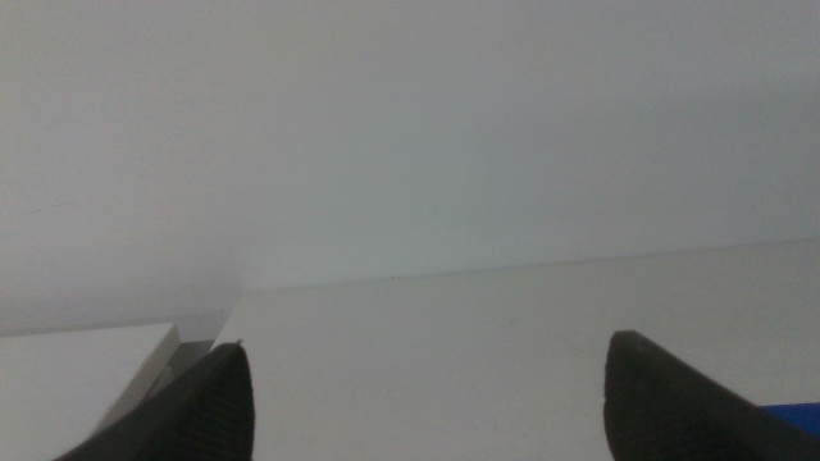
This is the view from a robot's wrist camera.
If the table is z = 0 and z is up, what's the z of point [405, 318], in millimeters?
approximately 0 mm
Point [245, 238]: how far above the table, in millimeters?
approximately 65 mm
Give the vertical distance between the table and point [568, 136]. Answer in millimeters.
approximately 144 mm
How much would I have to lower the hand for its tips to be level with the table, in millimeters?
approximately 213 mm
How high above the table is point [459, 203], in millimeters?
approximately 83 mm
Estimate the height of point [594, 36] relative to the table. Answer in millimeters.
approximately 240 mm
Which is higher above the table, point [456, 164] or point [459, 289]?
point [456, 164]
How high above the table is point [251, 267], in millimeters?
approximately 30 mm
